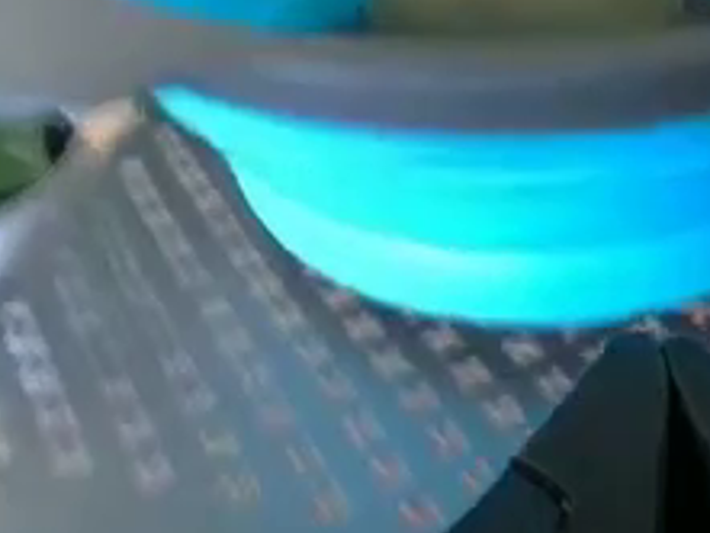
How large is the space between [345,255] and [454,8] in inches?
2.35

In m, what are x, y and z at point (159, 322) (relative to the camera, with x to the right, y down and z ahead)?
(-0.036, 0.011, 0.212)

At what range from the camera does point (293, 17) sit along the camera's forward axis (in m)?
0.255

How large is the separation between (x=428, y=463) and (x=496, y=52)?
79 mm

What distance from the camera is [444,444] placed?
179 millimetres

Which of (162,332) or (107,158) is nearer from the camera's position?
(162,332)

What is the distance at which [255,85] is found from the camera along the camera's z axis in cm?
13.1

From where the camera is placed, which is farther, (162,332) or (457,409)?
(162,332)

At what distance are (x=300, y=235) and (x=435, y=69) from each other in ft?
0.245

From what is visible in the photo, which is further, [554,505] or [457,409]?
[457,409]

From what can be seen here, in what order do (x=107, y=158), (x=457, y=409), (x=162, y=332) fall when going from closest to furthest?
(x=457, y=409) < (x=162, y=332) < (x=107, y=158)

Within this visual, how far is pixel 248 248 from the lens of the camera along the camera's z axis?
22.5cm

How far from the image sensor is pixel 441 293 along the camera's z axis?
18.1cm

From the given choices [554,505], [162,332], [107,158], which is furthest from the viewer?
[107,158]

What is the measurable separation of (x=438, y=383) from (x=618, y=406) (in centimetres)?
10.4

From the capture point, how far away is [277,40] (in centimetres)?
13.0

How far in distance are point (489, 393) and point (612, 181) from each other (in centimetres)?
5.4

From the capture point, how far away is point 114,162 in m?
0.256

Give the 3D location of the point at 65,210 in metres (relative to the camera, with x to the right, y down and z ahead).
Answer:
(-0.062, -0.013, 0.245)

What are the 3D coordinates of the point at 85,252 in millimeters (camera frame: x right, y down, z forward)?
(-55, -3, 232)

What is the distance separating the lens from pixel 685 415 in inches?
3.28

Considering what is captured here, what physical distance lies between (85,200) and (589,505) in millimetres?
195

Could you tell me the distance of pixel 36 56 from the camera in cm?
13.7
